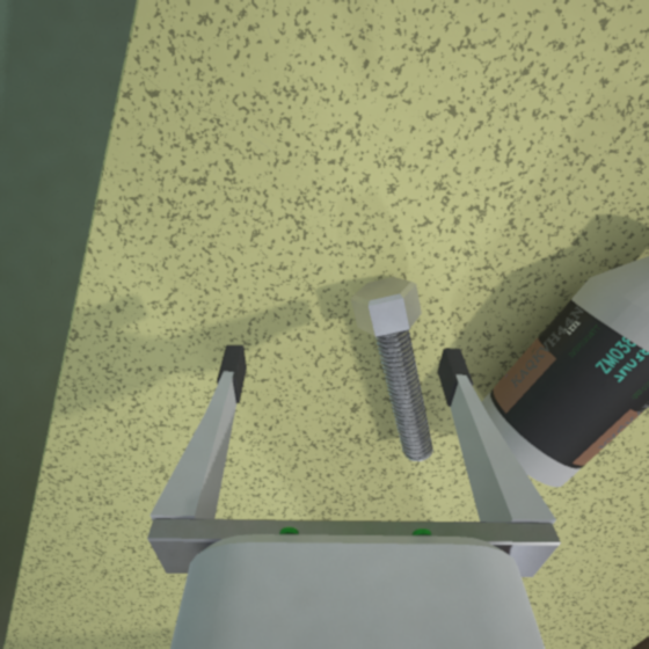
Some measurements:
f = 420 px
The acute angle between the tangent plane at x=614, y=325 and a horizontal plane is 51 deg.
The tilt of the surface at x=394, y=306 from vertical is 89 deg.
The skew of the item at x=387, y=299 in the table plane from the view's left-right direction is 75 deg.
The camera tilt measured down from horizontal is 65 deg.
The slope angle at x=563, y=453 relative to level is 4 deg.
